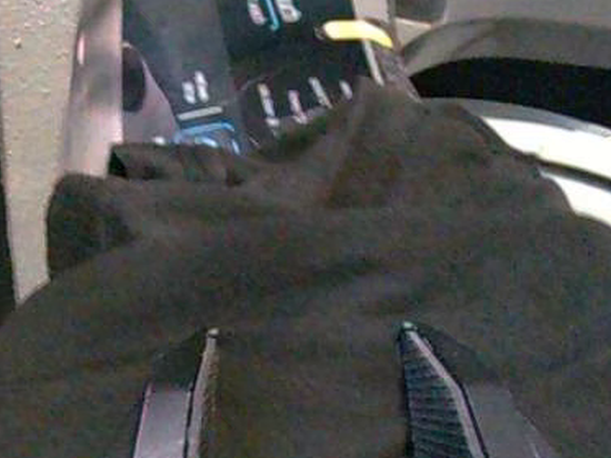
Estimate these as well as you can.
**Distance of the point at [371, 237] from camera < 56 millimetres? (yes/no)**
No

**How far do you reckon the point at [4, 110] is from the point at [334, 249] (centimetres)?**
50.0 centimetres

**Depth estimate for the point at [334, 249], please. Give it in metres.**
0.132 metres

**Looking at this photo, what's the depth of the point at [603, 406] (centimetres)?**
11.6 centimetres

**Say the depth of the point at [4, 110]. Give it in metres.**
0.546 metres

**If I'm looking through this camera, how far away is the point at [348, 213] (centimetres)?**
13.9 centimetres

